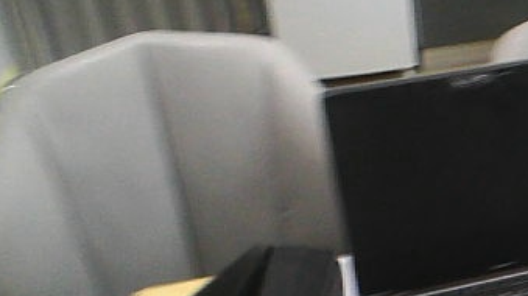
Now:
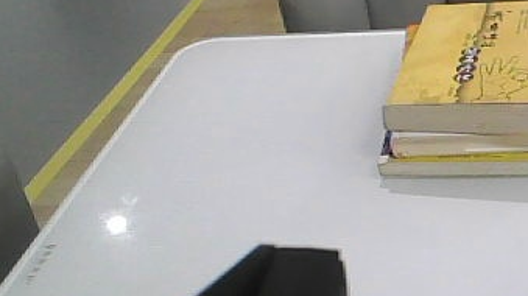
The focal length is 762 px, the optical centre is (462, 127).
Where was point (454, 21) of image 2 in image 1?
out of view
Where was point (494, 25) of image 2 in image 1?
out of view
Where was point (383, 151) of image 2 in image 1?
out of view
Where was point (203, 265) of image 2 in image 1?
out of view
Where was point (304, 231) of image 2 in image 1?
out of view
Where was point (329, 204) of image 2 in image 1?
out of view
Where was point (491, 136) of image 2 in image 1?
out of view
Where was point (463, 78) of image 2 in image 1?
out of view
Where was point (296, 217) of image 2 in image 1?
out of view
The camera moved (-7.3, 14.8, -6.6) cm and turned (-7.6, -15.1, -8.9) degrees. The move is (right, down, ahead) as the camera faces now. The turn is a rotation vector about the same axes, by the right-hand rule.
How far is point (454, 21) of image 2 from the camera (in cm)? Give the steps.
Same point in image 1: out of view, so can't triangulate
Estimated depth ≈ 75.5 cm
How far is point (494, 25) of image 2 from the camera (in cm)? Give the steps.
Same point in image 1: out of view, so can't triangulate
Estimated depth ≈ 73.4 cm
